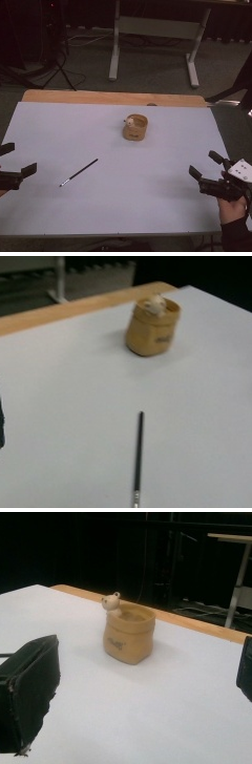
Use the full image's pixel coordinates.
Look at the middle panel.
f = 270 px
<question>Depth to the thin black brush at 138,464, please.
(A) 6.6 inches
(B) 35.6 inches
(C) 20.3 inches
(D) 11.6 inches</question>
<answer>D</answer>
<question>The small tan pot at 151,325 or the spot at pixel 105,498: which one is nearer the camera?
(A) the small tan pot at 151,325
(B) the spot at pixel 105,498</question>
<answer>B</answer>
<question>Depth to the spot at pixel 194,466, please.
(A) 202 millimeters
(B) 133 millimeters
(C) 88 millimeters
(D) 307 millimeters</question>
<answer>D</answer>
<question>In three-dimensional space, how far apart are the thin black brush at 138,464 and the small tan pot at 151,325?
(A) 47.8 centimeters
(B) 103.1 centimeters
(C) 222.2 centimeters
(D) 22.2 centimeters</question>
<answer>D</answer>
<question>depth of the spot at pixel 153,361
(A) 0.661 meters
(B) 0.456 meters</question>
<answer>B</answer>
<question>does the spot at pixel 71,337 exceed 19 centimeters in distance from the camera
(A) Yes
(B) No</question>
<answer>A</answer>
